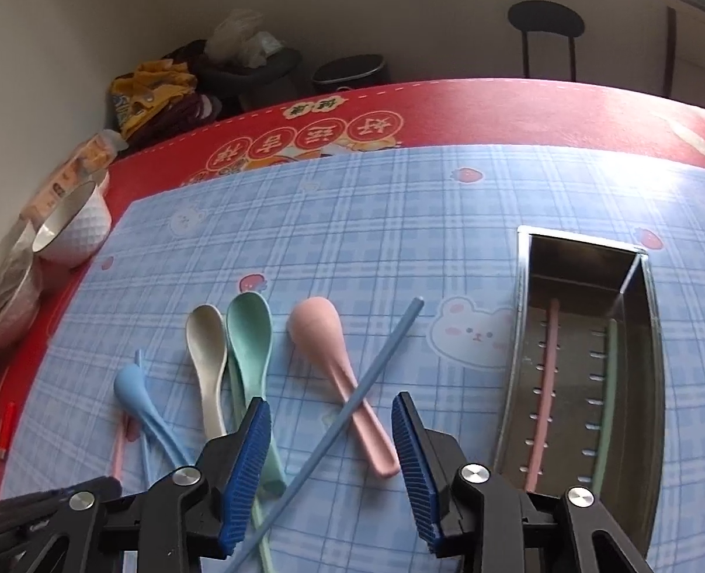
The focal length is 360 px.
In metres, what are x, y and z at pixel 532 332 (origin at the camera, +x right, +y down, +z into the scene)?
(0.117, 0.027, 0.212)

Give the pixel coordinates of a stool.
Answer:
(545,21)

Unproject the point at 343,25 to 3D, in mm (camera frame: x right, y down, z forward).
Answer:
(-14, -872, 973)

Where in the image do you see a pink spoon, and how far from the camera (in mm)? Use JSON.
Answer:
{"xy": [328, 342], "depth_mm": 230}

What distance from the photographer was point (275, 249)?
32.4 centimetres

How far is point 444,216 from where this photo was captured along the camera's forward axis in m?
0.30

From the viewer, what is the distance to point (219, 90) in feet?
2.93

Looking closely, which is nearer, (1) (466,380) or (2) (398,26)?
(1) (466,380)

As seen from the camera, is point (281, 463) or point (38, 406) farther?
point (38, 406)

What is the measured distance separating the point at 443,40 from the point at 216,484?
1.28m

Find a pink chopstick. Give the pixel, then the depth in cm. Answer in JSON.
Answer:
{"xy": [545, 389], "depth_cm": 18.8}

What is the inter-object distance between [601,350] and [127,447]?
0.36 metres

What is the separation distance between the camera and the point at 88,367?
0.990ft

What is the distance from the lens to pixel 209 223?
385 mm

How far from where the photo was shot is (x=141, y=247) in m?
0.40

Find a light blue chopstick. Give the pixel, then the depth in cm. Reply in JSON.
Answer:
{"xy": [334, 430], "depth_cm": 19.7}

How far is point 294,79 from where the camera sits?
1.15 m

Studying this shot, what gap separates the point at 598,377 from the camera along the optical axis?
0.18 metres

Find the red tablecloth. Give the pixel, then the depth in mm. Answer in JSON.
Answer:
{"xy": [451, 108], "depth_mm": 413}

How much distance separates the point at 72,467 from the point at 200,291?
220mm

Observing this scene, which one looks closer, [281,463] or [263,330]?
[281,463]

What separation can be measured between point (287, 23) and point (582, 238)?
1.22 meters

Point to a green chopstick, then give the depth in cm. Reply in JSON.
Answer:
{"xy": [611, 389], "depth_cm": 17.5}
